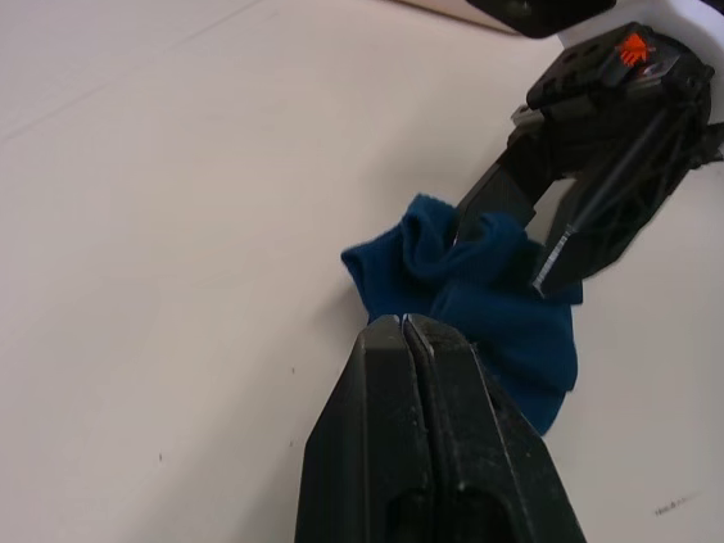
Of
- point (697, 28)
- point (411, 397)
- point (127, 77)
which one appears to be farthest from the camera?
point (127, 77)

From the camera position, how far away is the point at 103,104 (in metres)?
0.31

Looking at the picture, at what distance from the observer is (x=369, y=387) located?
67 millimetres

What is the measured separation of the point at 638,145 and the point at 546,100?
2.07 inches

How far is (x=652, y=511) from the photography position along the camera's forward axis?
176 mm

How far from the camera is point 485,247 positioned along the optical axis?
16.0 centimetres

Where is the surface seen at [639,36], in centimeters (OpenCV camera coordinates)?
(9.2, -7.8, 16.8)

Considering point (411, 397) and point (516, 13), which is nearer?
point (411, 397)

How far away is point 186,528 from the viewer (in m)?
0.16

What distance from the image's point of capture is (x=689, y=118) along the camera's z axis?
162mm

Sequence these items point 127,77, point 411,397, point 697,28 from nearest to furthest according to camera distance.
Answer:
point 411,397
point 697,28
point 127,77

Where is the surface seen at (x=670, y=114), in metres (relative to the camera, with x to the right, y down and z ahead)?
(0.097, -0.049, 0.160)

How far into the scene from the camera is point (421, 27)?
39.8 centimetres

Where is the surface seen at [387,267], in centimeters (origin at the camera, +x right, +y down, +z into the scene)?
(0.9, -0.1, 18.1)

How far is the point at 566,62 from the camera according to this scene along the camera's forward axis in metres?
0.20

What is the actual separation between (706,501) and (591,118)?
14.5 cm

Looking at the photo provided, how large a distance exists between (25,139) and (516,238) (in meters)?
0.28

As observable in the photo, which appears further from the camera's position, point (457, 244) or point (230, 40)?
point (230, 40)

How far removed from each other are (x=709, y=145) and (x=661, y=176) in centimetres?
2.9

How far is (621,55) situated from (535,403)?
0.12m

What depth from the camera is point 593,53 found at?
7.14 inches

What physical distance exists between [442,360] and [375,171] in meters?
0.22

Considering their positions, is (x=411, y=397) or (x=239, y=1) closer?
(x=411, y=397)
